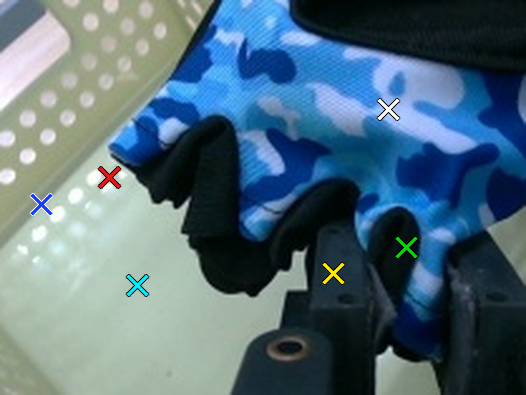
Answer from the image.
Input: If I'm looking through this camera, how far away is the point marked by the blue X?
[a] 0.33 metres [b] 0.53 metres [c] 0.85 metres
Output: a
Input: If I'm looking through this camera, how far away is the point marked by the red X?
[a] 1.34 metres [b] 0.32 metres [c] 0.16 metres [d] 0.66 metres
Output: b
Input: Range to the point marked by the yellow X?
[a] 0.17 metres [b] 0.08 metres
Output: b
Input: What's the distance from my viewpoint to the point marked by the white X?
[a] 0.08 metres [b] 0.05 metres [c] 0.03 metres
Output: a
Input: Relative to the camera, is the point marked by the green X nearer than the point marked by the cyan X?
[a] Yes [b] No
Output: a
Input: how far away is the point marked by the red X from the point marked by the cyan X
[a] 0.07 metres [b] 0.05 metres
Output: a
